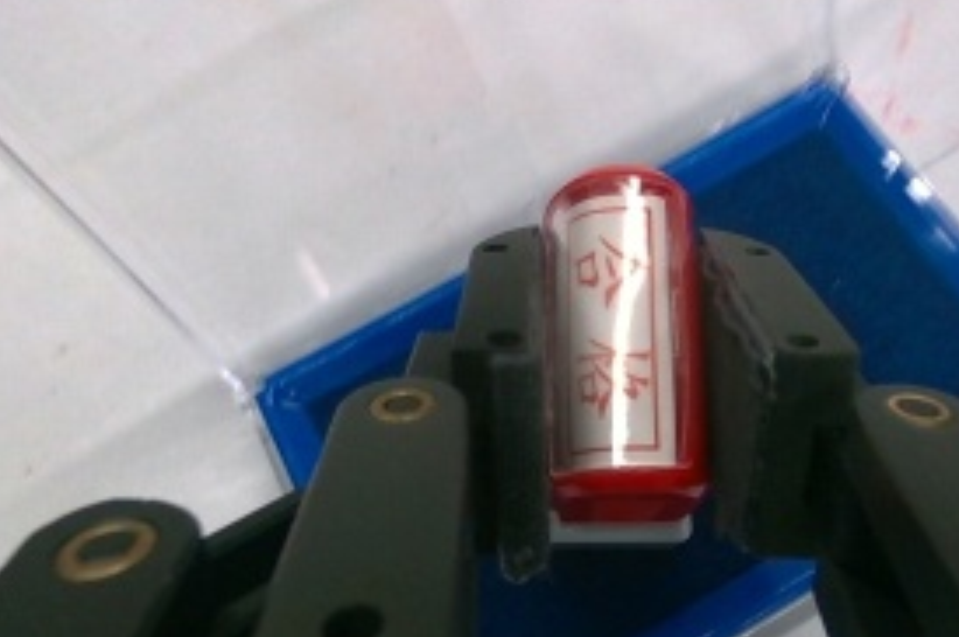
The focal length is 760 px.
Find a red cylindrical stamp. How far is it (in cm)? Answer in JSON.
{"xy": [624, 397], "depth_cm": 10.2}
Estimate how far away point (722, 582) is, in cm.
12.7
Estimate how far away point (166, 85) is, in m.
0.19
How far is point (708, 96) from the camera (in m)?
0.18
